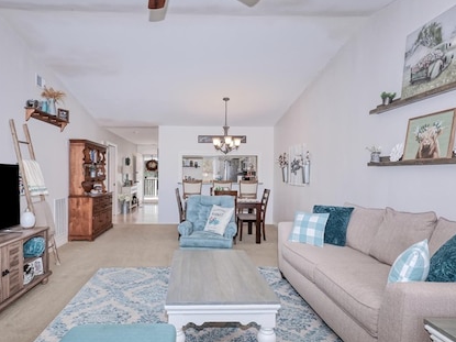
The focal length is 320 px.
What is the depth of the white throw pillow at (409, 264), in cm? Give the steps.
Edge pixels: (424, 239), (424, 281)
True size ≈ 24.3 cm
Size in pixels = 281 - 239 = 42 px
Distance from the camera = focal length × true size / size in pixels = 320 × 24.3 / 42 = 185.1 cm
